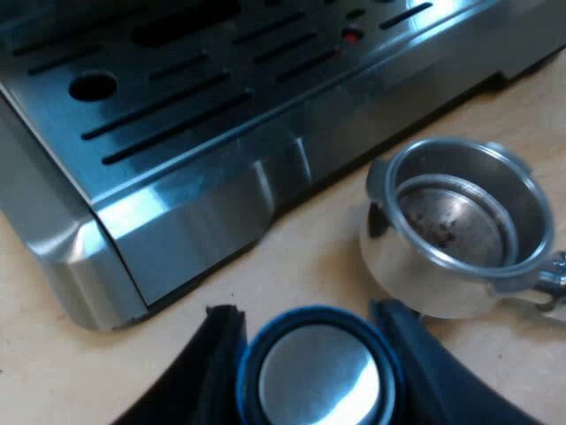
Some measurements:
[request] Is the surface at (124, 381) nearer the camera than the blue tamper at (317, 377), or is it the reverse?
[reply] the blue tamper at (317, 377)
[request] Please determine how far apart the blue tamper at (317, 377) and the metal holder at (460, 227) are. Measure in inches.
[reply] 5.3 inches
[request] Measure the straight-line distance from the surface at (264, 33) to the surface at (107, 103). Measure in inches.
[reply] 3.2 inches
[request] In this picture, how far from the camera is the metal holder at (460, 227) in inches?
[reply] 7.8 inches
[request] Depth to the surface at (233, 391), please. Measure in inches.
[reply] 3.8 inches
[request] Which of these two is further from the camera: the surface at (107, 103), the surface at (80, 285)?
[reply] the surface at (107, 103)
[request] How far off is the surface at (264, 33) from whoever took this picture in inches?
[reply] 9.7 inches
